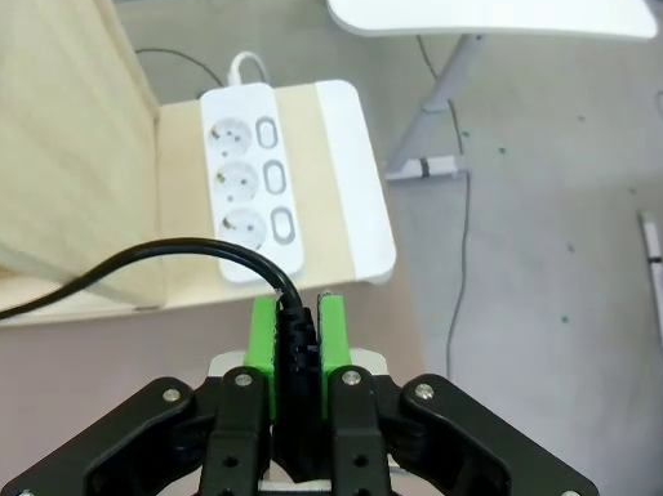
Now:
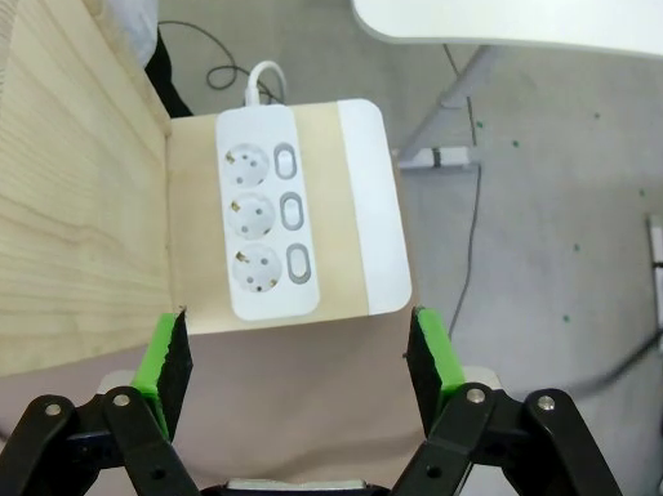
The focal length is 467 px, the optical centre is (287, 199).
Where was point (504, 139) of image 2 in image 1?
[491, 147]
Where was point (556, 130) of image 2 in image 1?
[542, 135]
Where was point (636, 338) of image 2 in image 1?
[637, 334]
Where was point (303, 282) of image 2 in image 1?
[288, 243]
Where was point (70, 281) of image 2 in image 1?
[61, 195]
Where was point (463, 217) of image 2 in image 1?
[455, 224]
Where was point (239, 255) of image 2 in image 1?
[225, 222]
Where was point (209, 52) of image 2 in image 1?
[197, 78]
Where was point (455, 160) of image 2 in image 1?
[443, 169]
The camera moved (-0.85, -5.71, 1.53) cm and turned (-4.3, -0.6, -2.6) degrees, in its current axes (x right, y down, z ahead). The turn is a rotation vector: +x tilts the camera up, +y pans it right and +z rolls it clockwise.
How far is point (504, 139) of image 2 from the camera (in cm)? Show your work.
Match in image 1: (491, 147)
Lens distortion: too large to triangulate
Estimated depth ≈ 144.0 cm
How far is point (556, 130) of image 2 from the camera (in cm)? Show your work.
Match in image 1: (542, 135)
Lens distortion: too large to triangulate
Estimated depth ≈ 145.3 cm
